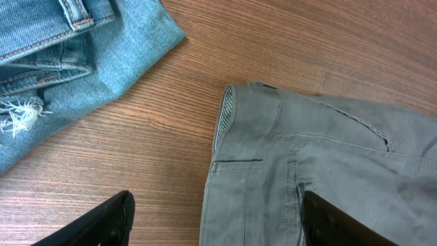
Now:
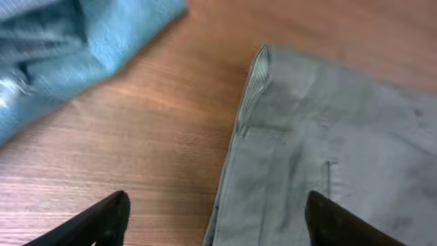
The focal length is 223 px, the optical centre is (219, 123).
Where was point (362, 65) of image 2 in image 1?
[348, 84]
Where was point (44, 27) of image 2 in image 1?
[60, 58]
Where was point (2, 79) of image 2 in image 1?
[22, 104]
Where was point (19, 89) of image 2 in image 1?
[36, 113]
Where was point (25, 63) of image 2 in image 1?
[42, 89]
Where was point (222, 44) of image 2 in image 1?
[217, 68]
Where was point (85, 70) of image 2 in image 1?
[94, 94]
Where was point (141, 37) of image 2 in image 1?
[145, 64]
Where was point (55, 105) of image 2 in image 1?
[66, 125]
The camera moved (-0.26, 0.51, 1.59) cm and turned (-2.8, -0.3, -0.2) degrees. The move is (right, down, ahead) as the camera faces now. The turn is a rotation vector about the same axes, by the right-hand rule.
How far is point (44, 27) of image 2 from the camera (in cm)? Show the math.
In image 1: (60, 58)
Lens distortion: small
With the camera's turn undone = (60, 58) rotated by (2.8, 0.3, 0.2) degrees = (60, 46)
Shift in y = 46 - 27 = 19 px
Pixels from centre = 46 - 123 = -77 px
Depth = (focal length * move down - pixels from centre * move ahead) / shift = (223 * 0.51 - (-77) * 1.59) / 19 = (113.73 - (-122.43)) / 19 = 236.16 / 19 = 12.4 cm
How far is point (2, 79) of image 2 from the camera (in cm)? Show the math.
In image 1: (22, 104)
Lens distortion: small
With the camera's turn undone = (22, 104) rotated by (2.8, 0.3, 0.2) degrees = (23, 92)
Shift in x = 23 - 2 = 21 px
Pixels from centre = 23 - 219 = -196 px
Depth = (focal length * move right - pixels from centre * move ahead) / shift = (223 * (-0.26) - (-196) * 1.59) / 21 = (-57.98 - (-311.64)) / 21 = 253.66 / 21 = 12.1 cm
